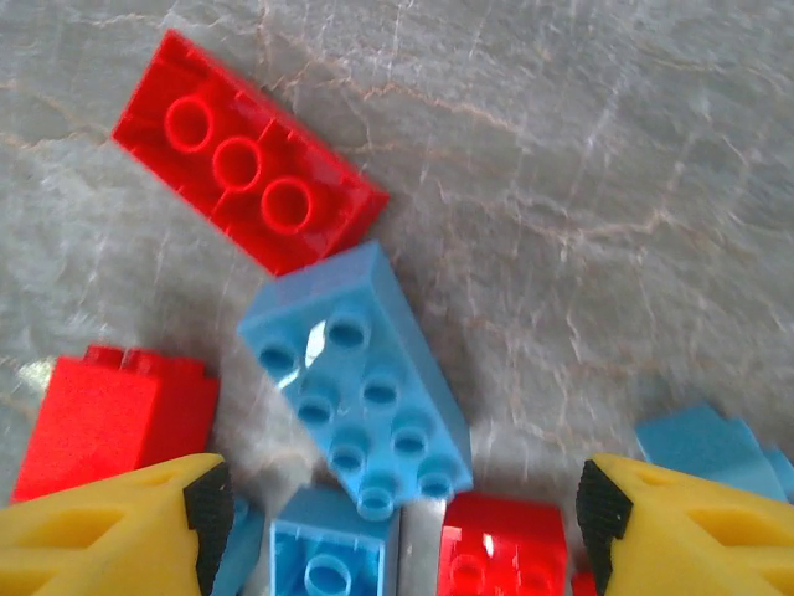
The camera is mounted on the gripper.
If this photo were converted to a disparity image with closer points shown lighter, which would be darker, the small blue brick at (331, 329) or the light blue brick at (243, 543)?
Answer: the light blue brick
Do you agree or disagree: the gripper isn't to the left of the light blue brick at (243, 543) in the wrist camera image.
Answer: agree
